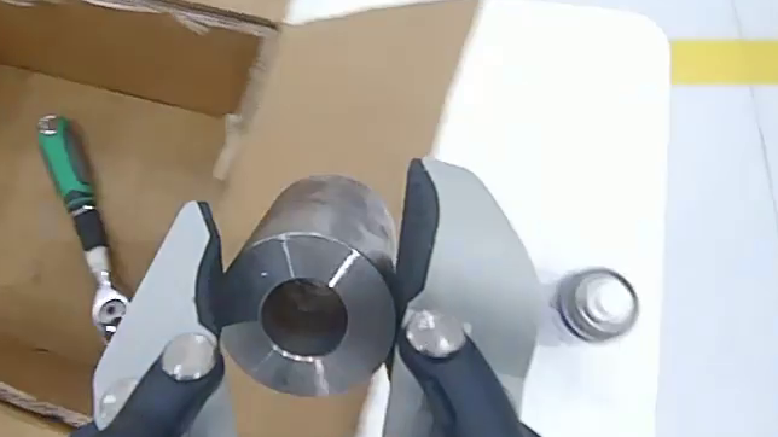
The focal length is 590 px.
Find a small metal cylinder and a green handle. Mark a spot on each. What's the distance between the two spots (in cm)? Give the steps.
Small metal cylinder: at (598, 306), depth ≈ 33.3 cm
Green handle: at (68, 167), depth ≈ 47.0 cm
Gap across the image ≈ 37.1 cm
Depth gap = 47.0 − 33.3 = 13.7 cm
Straight-line distance = √(gap across the image² + depth gap²) = √(37.1² + 13.7²) = 39.5 cm
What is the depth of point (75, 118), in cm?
51.3
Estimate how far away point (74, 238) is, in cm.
47.9
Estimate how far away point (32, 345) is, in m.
0.448
